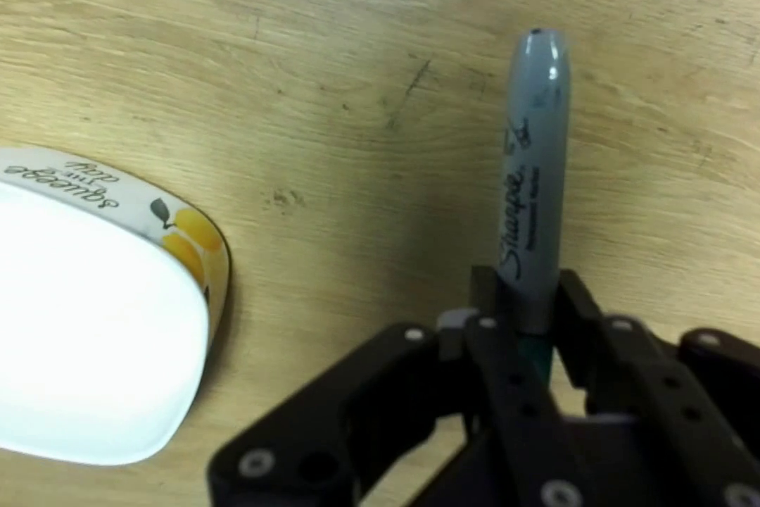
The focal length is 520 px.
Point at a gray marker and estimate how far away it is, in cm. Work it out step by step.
Location: (538, 162)
Endpoints: (524, 333), (543, 29)
Span in the image = √((543 - 524)² + (333 - 29)²) = 305 px
True span ≈ 8.5 cm
Distance from the camera = focal length · true span / span in the image = 520 · 8.5 / 305 = 14.5 cm
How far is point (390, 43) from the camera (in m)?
0.271
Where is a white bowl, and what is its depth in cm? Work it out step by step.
Location: (79, 310)
Endpoints: (98, 162), (98, 465)
Span in the image = 465 - 162 = 303 px
True span ≈ 18.1 cm
Distance from the camera = focal length · true span / span in the image = 520 · 18.1 / 303 = 31.1 cm
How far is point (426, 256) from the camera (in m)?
0.333
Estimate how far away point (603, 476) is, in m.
0.083
